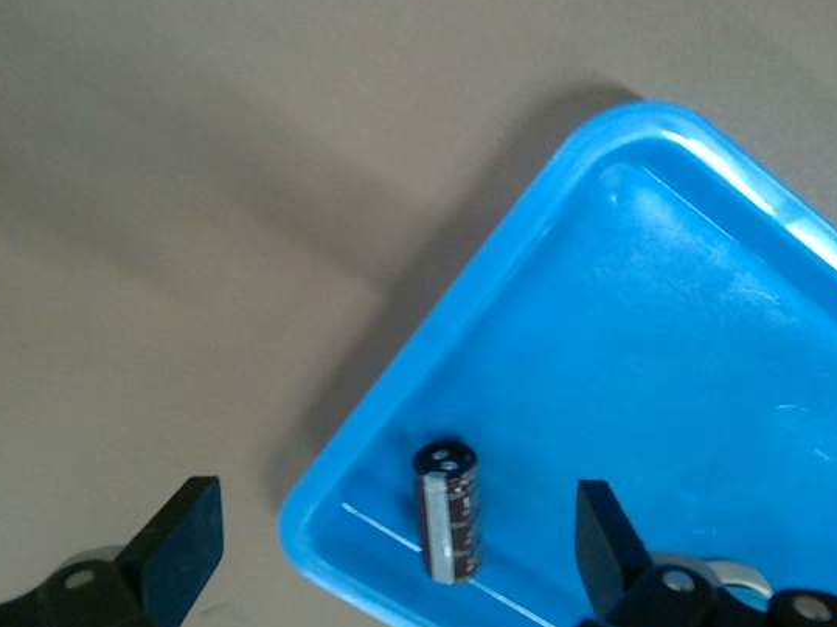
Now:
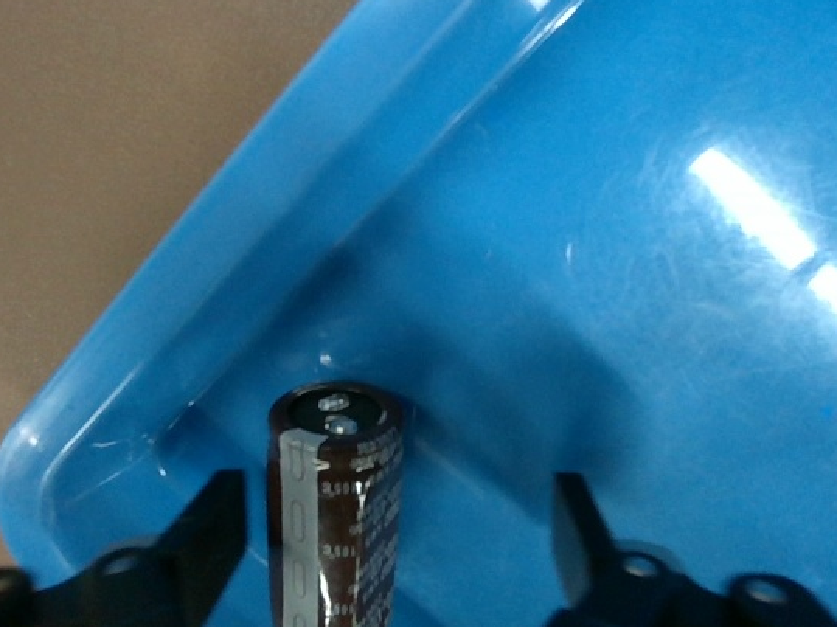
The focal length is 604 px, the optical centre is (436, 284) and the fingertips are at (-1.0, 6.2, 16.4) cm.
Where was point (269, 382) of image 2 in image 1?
[401, 448]
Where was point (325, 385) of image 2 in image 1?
[433, 446]
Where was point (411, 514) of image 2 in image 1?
[484, 502]
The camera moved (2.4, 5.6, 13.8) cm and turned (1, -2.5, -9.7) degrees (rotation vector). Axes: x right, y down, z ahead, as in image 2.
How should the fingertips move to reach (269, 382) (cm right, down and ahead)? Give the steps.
Match in image 1: (401, 448)
Lens distortion: small
Without the rotation = (401, 448) rotated by (-1, 2.5, 9.7) degrees = (399, 453)
Disparity in x = 399 - 269 = 130 px
Pixels from centre = 399 - 436 = -37 px
Depth = (focal length * move right - pixels from centre * move ahead) / disparity = (604 * 2.4 - (-37) * 13.8) / 130 = (1449.6 - (-510.6)) / 130 = 1960.2 / 130 = 15.1 cm
Right of the camera = (x - centre x) * depth / focal length = (269 - 436) * 15.1 / 604 = -4.2 cm
Down from the camera = (y - centre y) * depth / focal length = (382 - 284) * 15.1 / 604 = 2.4 cm
Offset = (right, down, depth) - fingertips = (-4.2, 2.4, 15.1) - (-1.0, 6.2, 16.4) = (-3.2, -3.8, -1.3) cm
Between the fingers? no
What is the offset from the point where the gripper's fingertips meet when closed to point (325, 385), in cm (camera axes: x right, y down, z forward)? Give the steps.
Match in image 1: (433, 446)
Lens distortion: small
Without the rotation = (433, 446) rotated by (-1, 2.5, 9.7) degrees = (431, 457)
Disparity in x = 431 - 325 = 106 px
Pixels from centre = 431 - 436 = -5 px
Depth = (focal length * move right - pixels from centre * move ahead) / disparity = (604 * 2.4 - (-5) * 13.8) / 106 = (1449.6 - (-69)) / 106 = 1518.6 / 106 = 14.3 cm
Right of the camera = (x - centre x) * depth / focal length = (325 - 436) * 14.3 / 604 = -2.6 cm
Down from the camera = (y - centre y) * depth / focal length = (385 - 284) * 14.3 / 604 = 2.4 cm
Offset = (right, down, depth) - fingertips = (-2.6, 2.4, 14.3) - (-1.0, 6.2, 16.4) = (-1.6, -3.8, -2.1) cm
Between the fingers? no
